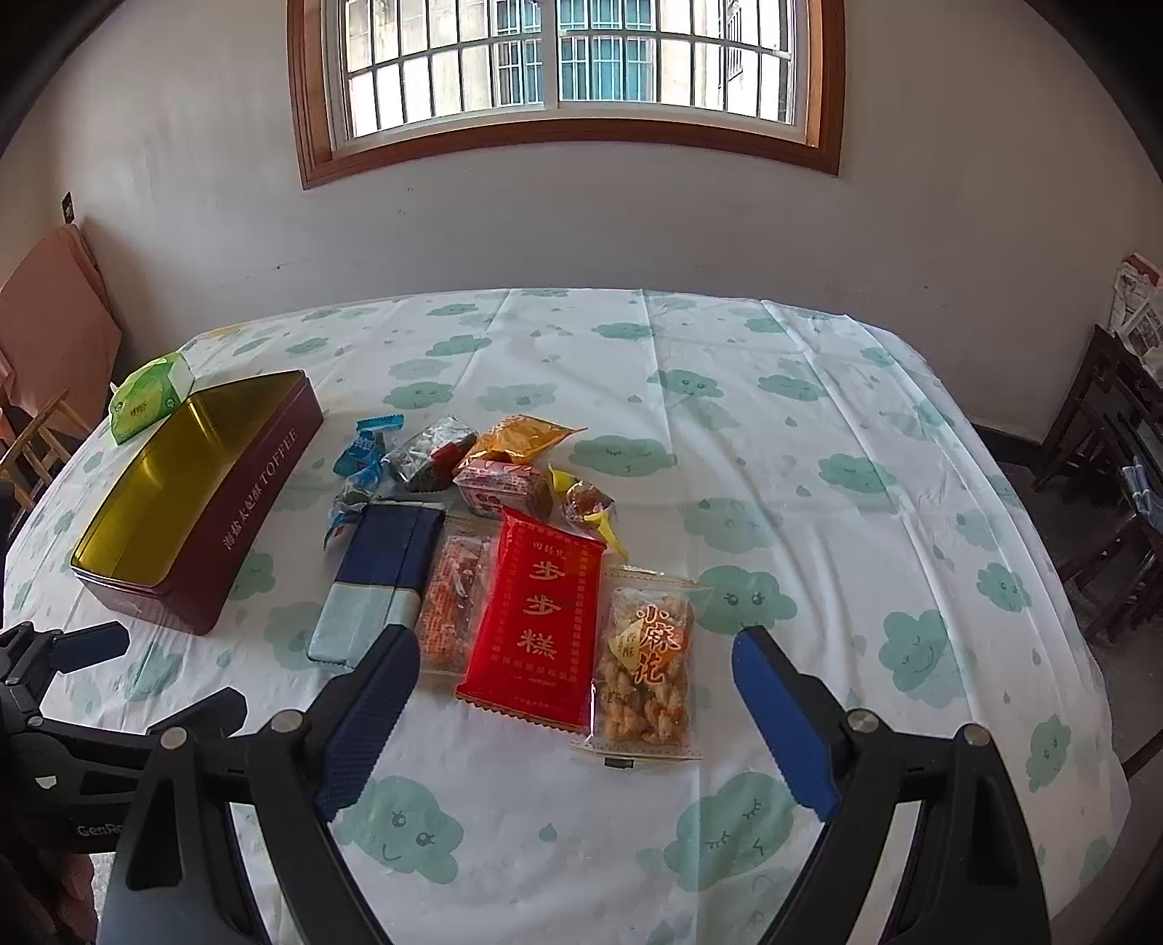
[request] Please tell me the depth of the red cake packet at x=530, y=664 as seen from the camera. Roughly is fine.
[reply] Around 18 cm.
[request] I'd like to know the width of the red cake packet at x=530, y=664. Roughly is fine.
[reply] Around 5 cm.
